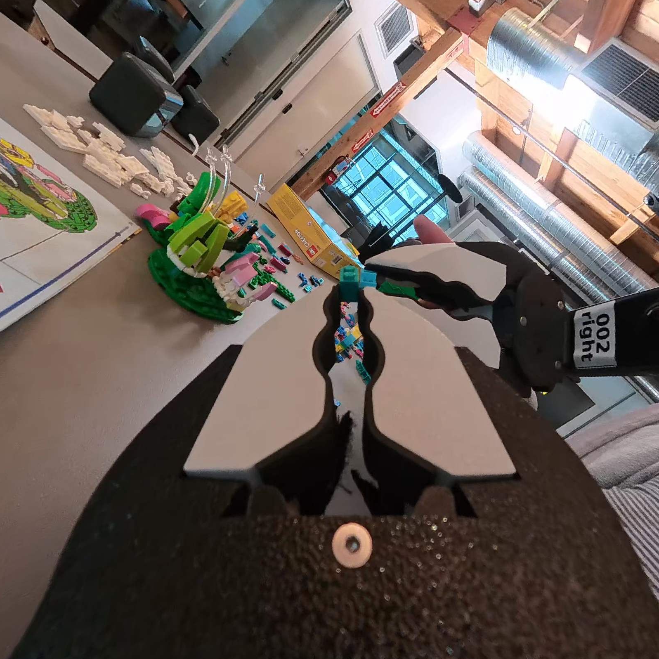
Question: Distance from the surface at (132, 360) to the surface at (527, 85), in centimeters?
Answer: 358.4 cm

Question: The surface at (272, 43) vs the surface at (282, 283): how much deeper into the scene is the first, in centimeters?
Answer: 362.1 cm

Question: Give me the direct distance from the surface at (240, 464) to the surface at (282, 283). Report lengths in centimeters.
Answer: 37.4 cm

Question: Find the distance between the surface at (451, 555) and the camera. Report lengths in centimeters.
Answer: 4.9 cm

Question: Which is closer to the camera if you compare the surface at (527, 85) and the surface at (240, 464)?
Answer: the surface at (240, 464)

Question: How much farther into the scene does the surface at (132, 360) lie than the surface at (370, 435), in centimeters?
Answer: 8.7 cm

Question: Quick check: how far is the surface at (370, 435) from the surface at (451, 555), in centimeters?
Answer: 2.7 cm

